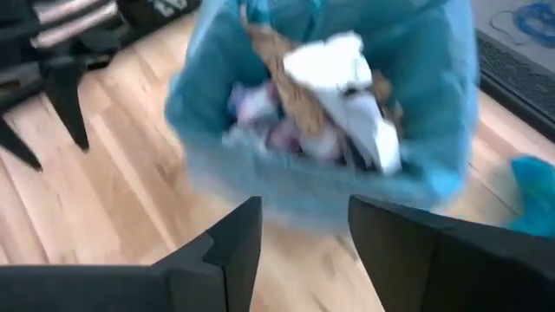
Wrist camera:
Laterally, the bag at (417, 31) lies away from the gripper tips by 107 millimetres to the right.
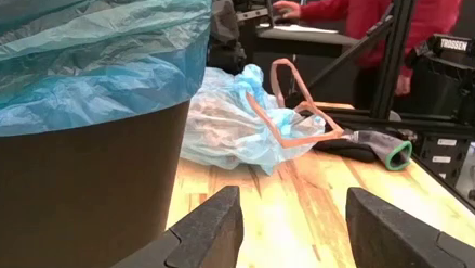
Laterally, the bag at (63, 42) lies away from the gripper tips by 90 millimetres to the left.
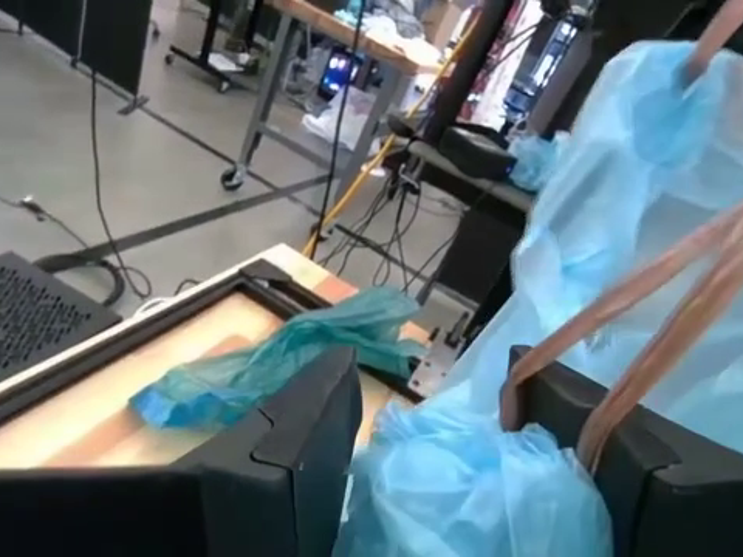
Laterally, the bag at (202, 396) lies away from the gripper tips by 188 millimetres to the left.
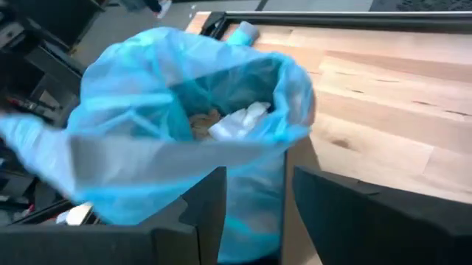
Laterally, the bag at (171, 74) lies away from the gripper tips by 78 millimetres to the left.
